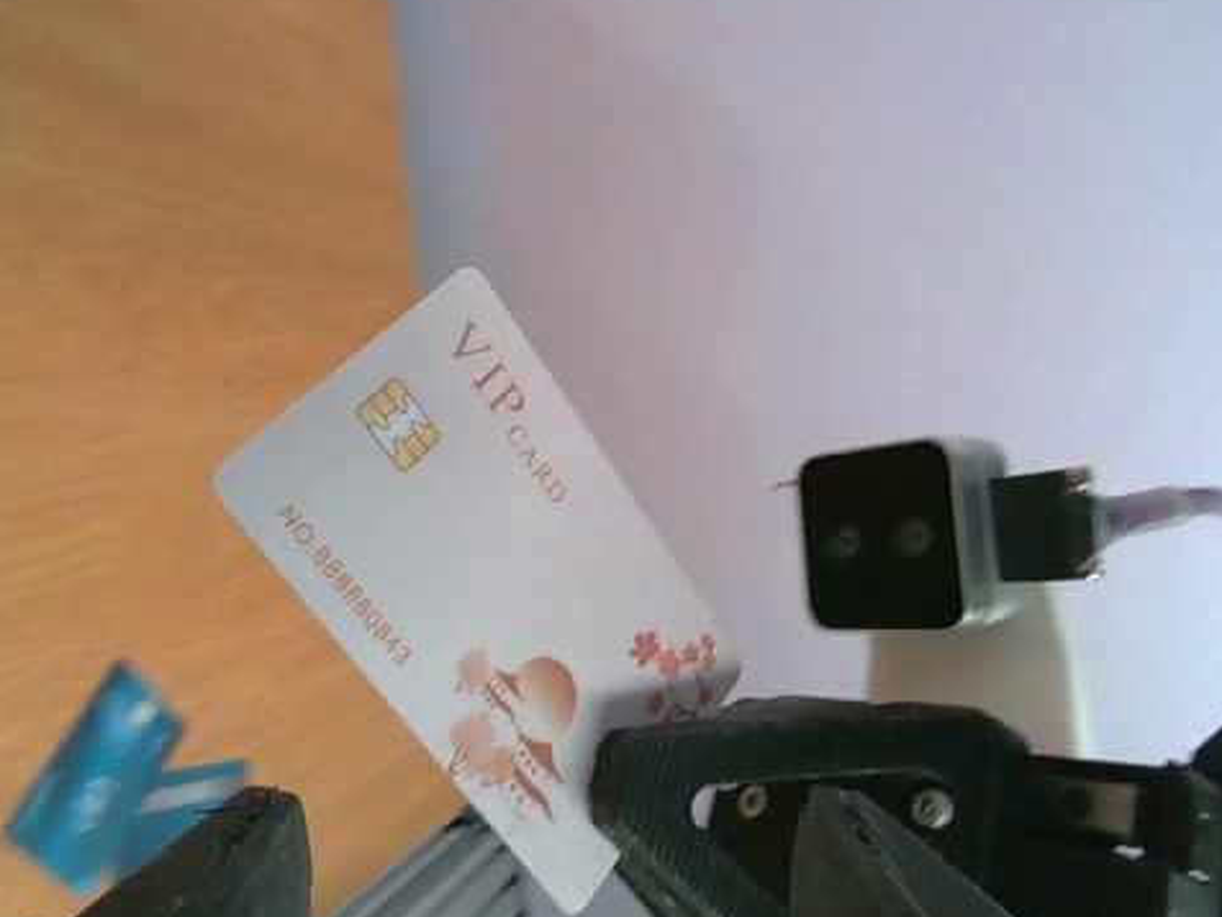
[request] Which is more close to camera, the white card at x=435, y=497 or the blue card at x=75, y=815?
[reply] The white card is closer.
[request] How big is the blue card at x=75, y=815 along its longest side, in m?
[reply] Best guess, 0.084 m.
